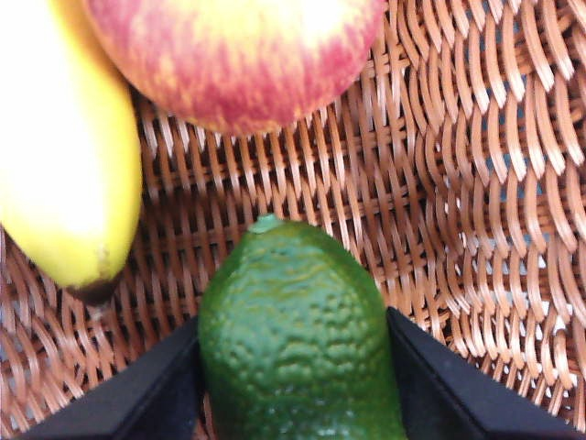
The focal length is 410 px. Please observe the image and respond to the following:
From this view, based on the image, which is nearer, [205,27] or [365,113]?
[205,27]

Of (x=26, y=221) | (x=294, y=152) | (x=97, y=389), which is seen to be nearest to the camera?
(x=97, y=389)

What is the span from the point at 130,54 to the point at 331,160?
7.8cm

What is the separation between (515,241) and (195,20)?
0.102 m

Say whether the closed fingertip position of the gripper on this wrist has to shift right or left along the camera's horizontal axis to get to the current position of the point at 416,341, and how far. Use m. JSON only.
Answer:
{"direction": "right", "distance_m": 0.026}

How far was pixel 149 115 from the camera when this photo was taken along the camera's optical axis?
0.475ft

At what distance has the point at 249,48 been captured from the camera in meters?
0.086

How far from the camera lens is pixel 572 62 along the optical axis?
0.327 feet

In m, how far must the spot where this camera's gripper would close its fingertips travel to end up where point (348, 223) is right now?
0.045

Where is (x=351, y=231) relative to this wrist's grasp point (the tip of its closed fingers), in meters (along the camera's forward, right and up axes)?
(0.030, 0.018, 0.026)

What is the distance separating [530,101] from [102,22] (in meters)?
0.106

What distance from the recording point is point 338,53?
9.1 centimetres

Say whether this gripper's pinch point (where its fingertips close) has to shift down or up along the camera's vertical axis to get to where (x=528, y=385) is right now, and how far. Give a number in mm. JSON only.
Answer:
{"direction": "down", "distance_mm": 21}

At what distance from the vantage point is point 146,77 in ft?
0.306

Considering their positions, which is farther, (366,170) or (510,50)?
(366,170)

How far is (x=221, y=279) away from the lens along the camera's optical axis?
9.6 cm

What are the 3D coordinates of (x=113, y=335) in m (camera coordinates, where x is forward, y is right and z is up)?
(0.153, -0.068, -0.042)

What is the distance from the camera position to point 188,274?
151mm

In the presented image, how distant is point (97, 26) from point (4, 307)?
0.095 m

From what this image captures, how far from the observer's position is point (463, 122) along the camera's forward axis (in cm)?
12.8

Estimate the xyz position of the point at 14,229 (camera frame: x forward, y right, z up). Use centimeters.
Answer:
(10.5, -7.2, -0.2)

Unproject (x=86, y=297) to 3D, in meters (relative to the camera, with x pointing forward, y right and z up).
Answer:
(0.112, -0.057, -0.021)

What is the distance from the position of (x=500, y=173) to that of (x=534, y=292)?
0.116 feet

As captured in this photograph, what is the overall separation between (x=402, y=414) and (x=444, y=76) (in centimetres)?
10.1

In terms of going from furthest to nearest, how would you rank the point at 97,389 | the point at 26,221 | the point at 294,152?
1. the point at 294,152
2. the point at 26,221
3. the point at 97,389

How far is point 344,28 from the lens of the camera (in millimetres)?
89

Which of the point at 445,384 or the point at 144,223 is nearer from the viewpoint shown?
the point at 445,384
